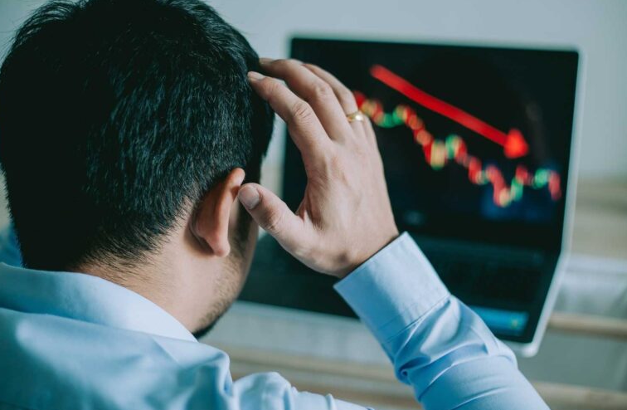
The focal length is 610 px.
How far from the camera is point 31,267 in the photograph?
1.79ft

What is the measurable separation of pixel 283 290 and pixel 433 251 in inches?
12.9

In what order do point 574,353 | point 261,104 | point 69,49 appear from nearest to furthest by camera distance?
point 69,49 → point 261,104 → point 574,353

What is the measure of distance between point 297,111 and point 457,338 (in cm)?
26

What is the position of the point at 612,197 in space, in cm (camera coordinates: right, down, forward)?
(65, -2, 132)

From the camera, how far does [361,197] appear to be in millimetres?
593

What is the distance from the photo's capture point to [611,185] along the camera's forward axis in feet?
4.55

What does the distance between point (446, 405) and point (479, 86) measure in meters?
0.70

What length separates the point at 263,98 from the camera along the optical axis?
1.77ft

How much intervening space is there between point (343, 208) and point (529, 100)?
2.09 ft

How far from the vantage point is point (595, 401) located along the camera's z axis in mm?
870

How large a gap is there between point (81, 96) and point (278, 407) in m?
0.27

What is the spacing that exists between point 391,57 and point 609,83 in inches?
21.4

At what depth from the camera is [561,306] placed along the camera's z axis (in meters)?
0.99

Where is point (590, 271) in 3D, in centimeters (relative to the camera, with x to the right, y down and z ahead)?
(46, 11, 101)

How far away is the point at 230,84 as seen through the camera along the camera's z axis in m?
0.52

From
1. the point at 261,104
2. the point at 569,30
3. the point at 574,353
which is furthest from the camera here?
the point at 569,30

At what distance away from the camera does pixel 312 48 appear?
1.13 metres

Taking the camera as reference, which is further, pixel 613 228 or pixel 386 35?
pixel 386 35

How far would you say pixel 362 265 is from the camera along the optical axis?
604 mm

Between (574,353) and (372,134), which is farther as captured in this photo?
(574,353)

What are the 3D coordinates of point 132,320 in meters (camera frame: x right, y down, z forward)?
(-0.14, 0.09, 0.45)

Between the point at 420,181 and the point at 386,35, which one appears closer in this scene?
the point at 420,181
